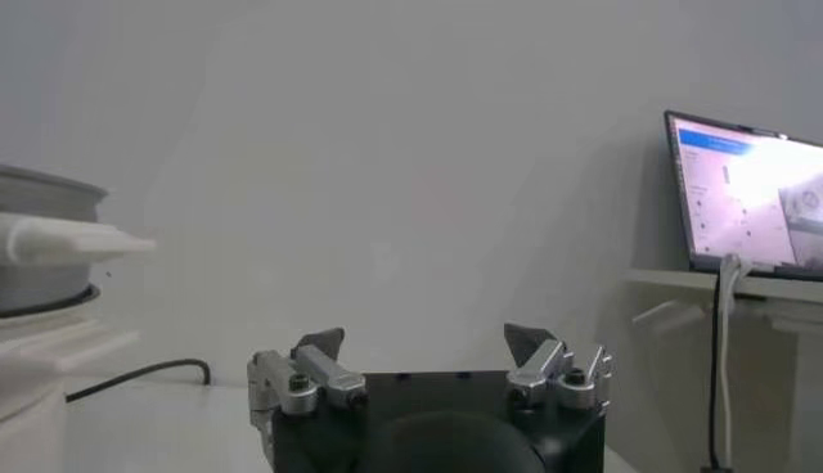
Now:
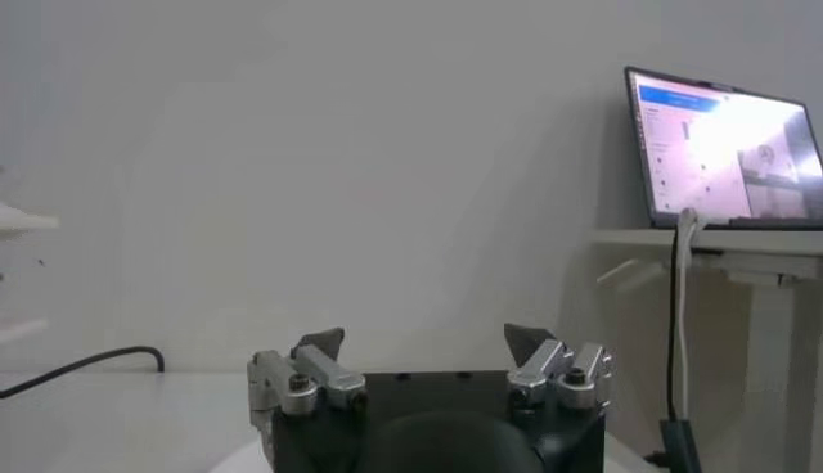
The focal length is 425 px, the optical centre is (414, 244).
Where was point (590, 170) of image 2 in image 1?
[628, 210]
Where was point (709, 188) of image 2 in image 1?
[750, 233]
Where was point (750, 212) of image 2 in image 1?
[794, 259]
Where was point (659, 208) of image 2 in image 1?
[698, 251]
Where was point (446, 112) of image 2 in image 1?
[489, 150]
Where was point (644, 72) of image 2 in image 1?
[684, 116]
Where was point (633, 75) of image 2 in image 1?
[672, 119]
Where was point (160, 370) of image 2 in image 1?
[206, 383]
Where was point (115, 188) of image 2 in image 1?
[179, 210]
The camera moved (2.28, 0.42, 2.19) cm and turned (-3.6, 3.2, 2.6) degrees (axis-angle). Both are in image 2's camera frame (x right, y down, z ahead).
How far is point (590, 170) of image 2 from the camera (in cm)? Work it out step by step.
Same point in image 1: (628, 210)
Lens distortion: small
Corrected for the turn = (628, 210) rotated by (3.6, -3.2, -2.6) degrees = (598, 175)
Parallax in x = 598 - 590 = 8 px, too small to triangulate
Depth by eye ≈ 66.9 cm
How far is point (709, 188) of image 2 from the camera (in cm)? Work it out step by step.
Same point in image 1: (750, 233)
Lens distortion: small
Corrected for the turn = (750, 233) rotated by (3.6, -3.2, -2.6) degrees = (713, 193)
Parallax in y = 193 - 188 = 5 px, too small to triangulate
Depth by eye ≈ 60.6 cm
